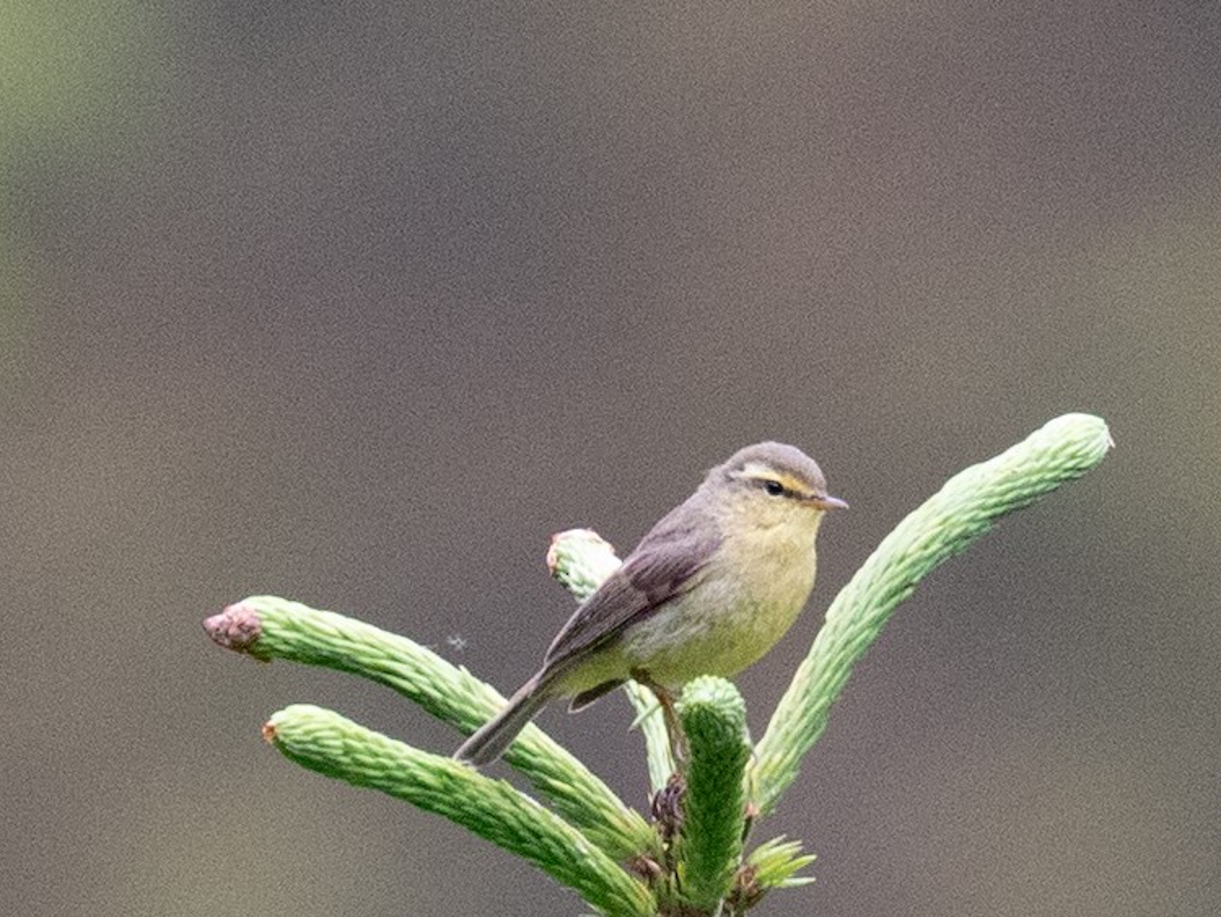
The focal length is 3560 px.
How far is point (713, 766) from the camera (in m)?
0.601
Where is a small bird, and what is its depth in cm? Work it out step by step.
Location: (684, 593)
Opposite edges: (474, 764), (826, 479)
Apparent span = √((826 - 474)² + (764 - 479)²) = 453 px
Real span ≈ 10.3 cm
Depth = focal length · real span / apparent span = 3560 · 10.3 / 453 = 80.9 cm
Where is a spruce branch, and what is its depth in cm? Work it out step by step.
Location: (437, 697)
Opposite edges: (241, 600), (655, 834)
Apparent span = √((655 - 241)² + (834 - 600)²) = 476 px
Real span ≈ 8.6 cm
Depth = focal length · real span / apparent span = 3560 · 8.6 / 476 = 64.3 cm
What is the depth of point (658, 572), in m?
0.788
